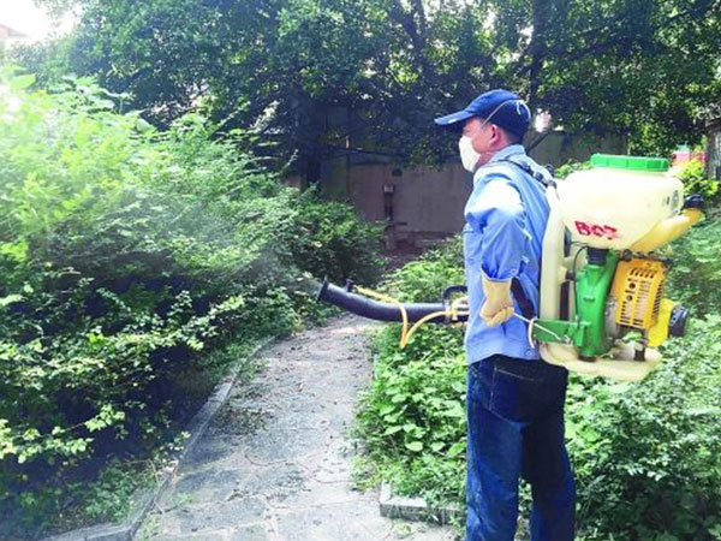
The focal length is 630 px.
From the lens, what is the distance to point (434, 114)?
10.5m

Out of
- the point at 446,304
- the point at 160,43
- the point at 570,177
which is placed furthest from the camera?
the point at 160,43

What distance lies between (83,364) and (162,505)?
953 millimetres

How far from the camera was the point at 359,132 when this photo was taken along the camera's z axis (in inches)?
492

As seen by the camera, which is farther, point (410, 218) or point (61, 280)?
point (410, 218)

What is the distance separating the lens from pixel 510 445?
215cm

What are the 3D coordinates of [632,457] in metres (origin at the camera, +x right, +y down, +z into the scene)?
(1.15, 0.79, 2.65)

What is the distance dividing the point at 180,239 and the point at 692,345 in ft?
8.85

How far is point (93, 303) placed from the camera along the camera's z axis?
334 centimetres

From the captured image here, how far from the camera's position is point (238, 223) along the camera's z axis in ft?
15.0

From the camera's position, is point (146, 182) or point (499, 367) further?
point (146, 182)

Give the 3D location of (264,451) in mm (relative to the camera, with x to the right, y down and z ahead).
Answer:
(-605, 1146, 3965)

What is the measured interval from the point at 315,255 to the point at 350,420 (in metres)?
4.04

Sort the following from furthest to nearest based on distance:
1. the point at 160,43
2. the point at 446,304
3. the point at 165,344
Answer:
the point at 160,43 > the point at 165,344 > the point at 446,304

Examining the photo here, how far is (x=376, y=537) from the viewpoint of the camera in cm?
297

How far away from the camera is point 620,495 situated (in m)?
2.74

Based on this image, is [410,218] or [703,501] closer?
[703,501]

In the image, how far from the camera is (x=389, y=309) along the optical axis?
2428 mm

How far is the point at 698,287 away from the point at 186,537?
4133mm

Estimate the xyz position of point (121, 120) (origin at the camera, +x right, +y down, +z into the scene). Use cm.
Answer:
(-145, -91, 380)

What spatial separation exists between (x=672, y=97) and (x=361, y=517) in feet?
32.7

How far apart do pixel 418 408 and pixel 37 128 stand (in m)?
2.64

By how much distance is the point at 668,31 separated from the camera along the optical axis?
10.2 m
